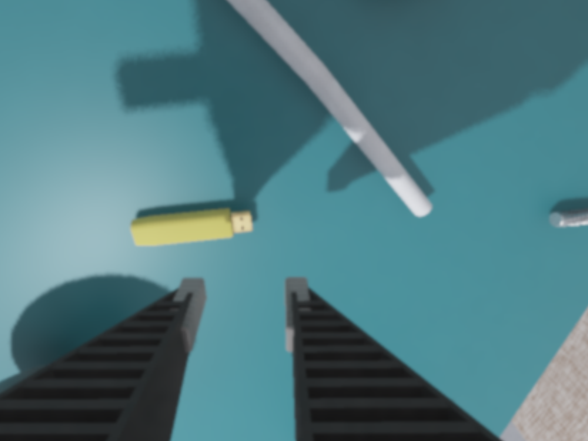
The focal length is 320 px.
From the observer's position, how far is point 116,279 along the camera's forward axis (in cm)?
11.9

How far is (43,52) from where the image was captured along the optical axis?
79 millimetres

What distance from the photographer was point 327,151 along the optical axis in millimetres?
107

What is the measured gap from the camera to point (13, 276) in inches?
4.39

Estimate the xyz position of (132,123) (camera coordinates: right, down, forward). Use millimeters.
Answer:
(-48, -29, 92)

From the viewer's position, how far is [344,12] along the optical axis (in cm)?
8.6

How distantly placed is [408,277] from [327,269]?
3.8 centimetres

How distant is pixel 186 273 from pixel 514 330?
17.2 cm

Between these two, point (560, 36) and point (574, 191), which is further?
point (574, 191)

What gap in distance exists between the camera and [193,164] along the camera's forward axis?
0.10m

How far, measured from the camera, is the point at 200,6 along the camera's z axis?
0.08 metres

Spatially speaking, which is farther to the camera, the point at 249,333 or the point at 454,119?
the point at 249,333

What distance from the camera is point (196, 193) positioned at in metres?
0.11

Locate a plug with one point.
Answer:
(190, 226)

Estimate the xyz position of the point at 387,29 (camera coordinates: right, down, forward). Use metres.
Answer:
(0.026, -0.054, 0.091)

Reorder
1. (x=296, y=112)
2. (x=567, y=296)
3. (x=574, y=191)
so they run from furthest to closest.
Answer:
(x=567, y=296) → (x=574, y=191) → (x=296, y=112)

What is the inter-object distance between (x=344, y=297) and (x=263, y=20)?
0.11 meters

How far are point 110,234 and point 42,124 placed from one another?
4.0 cm
